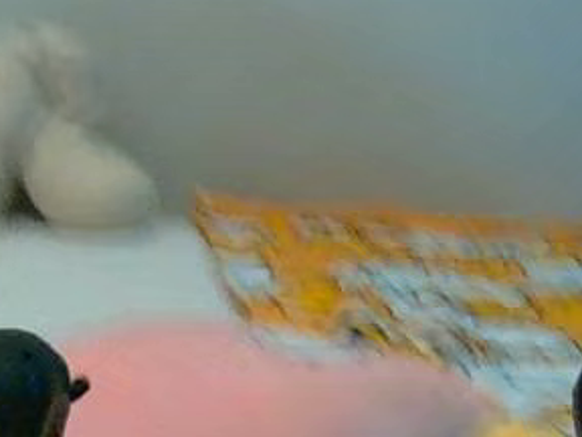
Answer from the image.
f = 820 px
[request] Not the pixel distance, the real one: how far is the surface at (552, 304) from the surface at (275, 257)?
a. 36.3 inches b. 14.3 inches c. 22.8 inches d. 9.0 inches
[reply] b
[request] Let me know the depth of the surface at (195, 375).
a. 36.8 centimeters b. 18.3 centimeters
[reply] a
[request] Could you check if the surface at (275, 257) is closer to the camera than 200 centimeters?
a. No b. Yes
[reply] b
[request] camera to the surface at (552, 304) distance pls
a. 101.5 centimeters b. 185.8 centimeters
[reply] a
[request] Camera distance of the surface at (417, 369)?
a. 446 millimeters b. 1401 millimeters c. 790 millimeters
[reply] a
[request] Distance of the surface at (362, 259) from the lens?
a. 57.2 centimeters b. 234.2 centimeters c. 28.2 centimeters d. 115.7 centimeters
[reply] d
